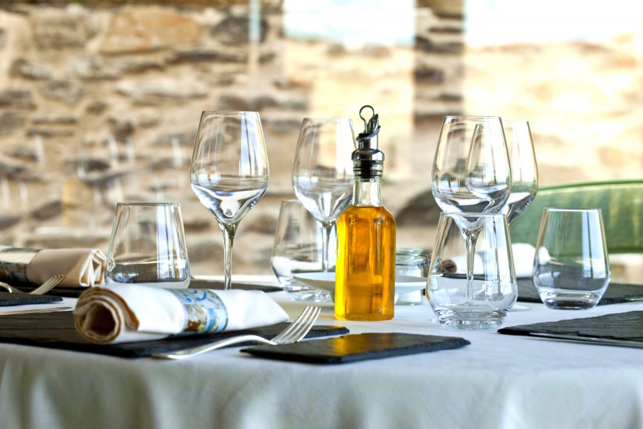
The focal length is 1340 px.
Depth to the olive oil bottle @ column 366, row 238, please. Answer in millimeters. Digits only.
1523
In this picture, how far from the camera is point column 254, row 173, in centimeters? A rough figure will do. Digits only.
160
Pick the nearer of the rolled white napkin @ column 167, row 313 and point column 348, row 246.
rolled white napkin @ column 167, row 313
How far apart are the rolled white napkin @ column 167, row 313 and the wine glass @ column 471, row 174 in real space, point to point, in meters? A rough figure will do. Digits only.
0.48
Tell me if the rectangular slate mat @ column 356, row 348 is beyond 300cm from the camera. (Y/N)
N.
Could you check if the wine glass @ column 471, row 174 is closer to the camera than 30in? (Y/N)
N.
